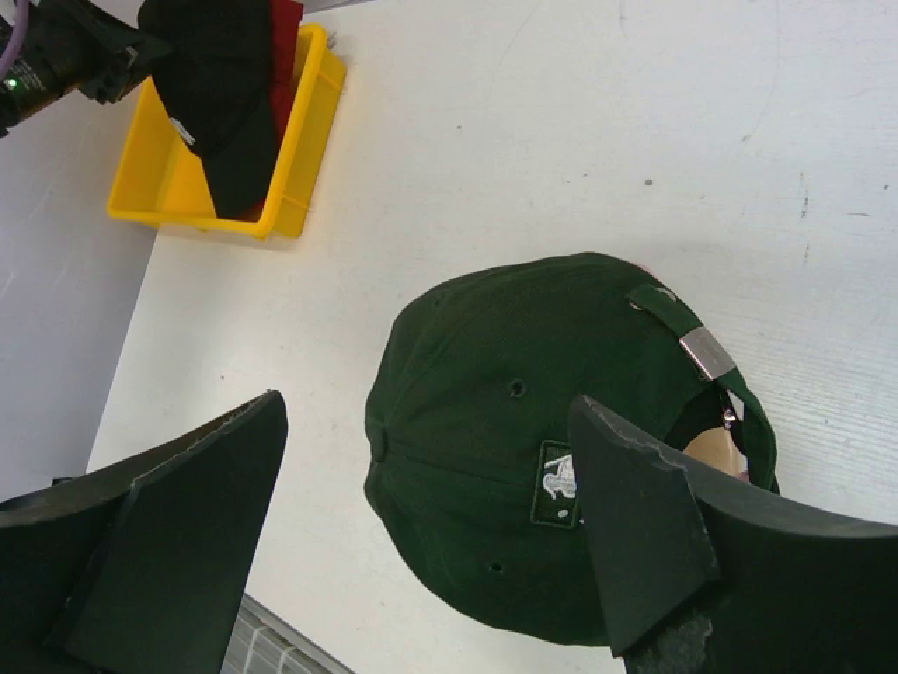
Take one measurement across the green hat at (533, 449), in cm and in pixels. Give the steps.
Physical size ≈ 16.1 cm
Endpoints: (408, 566), (685, 308)
Apparent size = √((685 − 408)² + (566 − 308)²) = 379 px
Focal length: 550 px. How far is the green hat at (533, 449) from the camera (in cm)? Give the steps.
Distance = focal length × physical size ÷ apparent size = 550 × 16.1 ÷ 379 = 23.4 cm
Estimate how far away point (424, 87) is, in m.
0.593
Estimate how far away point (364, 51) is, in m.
0.655
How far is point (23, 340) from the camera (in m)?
0.759
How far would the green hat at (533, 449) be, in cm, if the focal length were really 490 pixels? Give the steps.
Distance = focal length × physical size ÷ apparent size = 490 × 16.1 ÷ 379 = 20.8 cm
